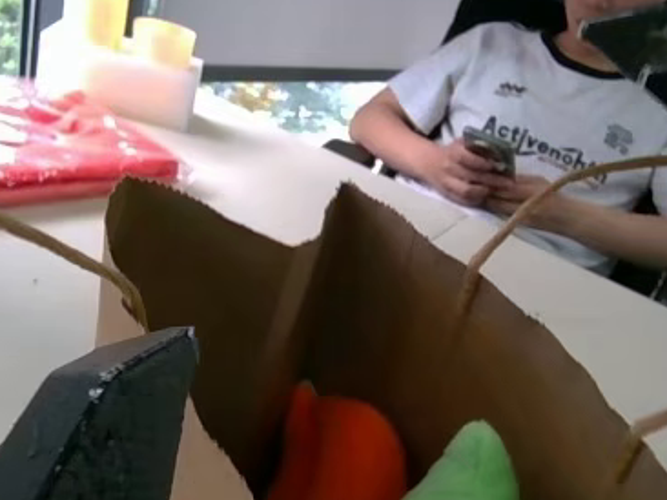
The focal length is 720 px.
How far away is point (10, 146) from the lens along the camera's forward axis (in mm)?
557

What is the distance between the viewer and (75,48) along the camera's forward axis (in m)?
0.670

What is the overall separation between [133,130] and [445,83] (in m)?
0.587

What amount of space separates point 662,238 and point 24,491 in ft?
3.370

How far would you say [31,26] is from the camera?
3.322 ft

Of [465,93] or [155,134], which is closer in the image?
[155,134]

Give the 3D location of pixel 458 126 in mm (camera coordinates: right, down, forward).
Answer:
(185, -182, 1080)

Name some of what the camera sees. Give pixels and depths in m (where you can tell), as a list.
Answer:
- dark office chair (489, 8)
- seated person (569, 88): 1.029 m

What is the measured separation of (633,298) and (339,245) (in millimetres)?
526

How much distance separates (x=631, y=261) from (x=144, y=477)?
3.313 ft

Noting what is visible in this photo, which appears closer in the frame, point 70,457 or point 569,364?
point 70,457

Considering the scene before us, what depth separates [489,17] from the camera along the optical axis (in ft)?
3.671

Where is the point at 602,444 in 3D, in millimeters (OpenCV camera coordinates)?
(81, 58, 209)

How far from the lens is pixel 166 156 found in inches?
24.56

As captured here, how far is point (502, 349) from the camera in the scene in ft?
0.783

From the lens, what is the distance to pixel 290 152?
81.2 cm

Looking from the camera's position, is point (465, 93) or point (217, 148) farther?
point (465, 93)

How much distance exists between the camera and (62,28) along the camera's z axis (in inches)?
27.22
